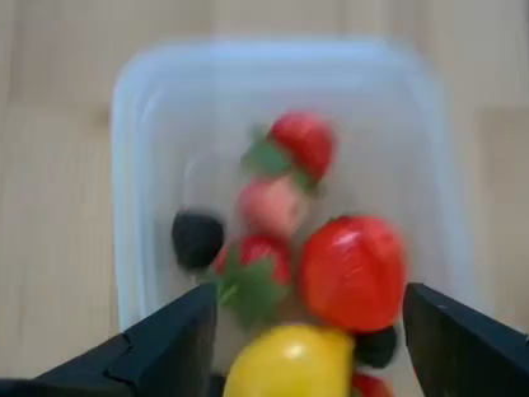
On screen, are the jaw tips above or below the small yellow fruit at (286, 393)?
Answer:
above
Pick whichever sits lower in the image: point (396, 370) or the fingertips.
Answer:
point (396, 370)
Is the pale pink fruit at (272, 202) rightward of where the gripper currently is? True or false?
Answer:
false
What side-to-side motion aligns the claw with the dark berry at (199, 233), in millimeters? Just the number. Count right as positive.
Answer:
-43
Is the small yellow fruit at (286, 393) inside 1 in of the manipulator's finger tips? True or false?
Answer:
false
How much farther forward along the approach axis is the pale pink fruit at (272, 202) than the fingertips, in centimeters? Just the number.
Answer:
6.4
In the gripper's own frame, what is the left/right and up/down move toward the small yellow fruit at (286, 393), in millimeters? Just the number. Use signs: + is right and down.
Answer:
[-6, 42]
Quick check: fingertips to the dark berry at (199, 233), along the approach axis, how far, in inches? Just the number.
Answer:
2.7
